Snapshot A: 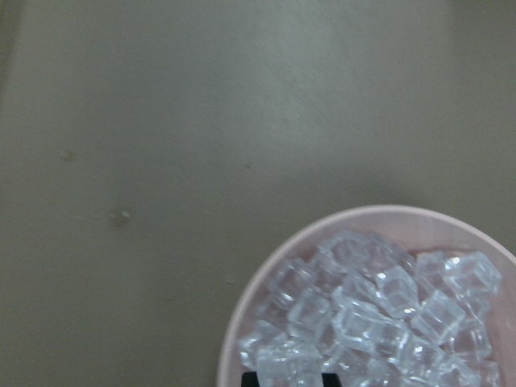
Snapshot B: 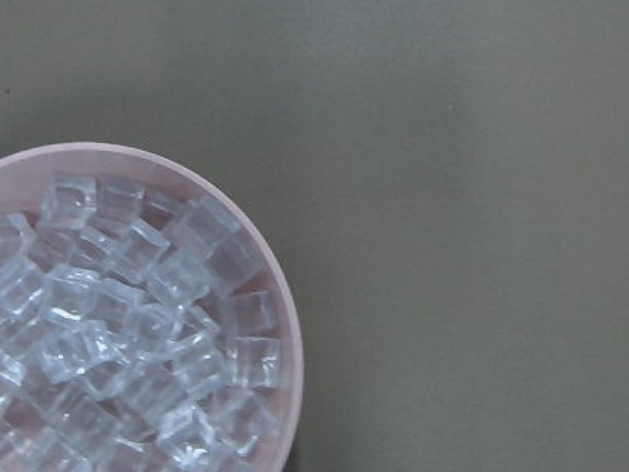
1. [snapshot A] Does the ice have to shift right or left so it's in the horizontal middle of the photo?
Left
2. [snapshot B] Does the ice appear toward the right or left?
Left
